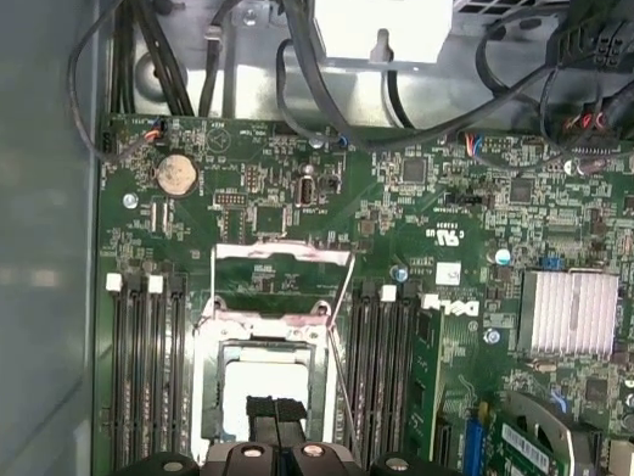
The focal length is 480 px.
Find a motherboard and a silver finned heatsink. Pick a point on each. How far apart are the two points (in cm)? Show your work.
Motherboard: at (268, 257), depth ≈ 25.5 cm
Silver finned heatsink: at (568, 307), depth ≈ 24.9 cm
Offset in the image plane ≈ 15.9 cm
Depth offset = 25.5 − 24.9 = 0.6 cm
Straight-line distance = √(offset in the image plane² + depth offset²) = √(15.9² + 0.6²) = 15.9 cm
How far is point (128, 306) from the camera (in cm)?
25.0
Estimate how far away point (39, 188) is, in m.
0.179
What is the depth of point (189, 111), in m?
0.259
